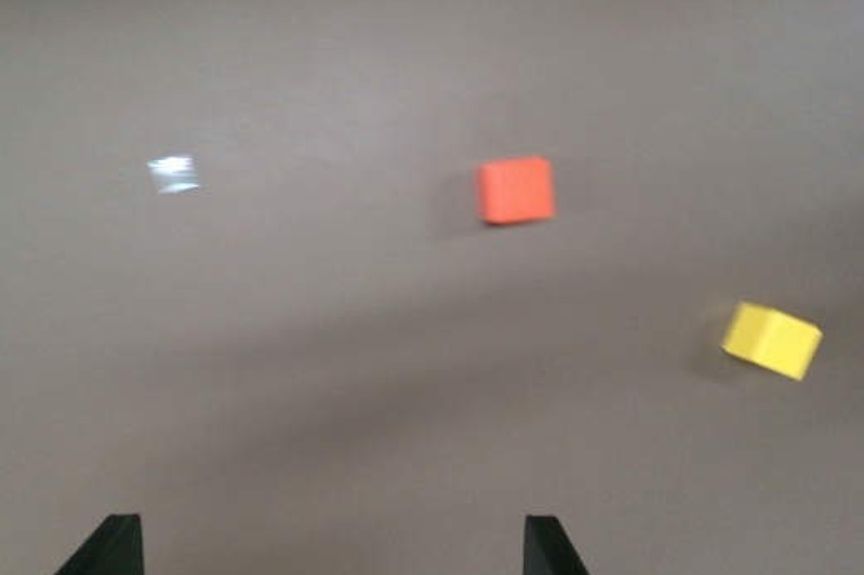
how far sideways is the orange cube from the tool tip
124 millimetres to the right.
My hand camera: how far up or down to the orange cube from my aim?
111 millimetres up.
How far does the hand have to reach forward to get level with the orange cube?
385 millimetres.
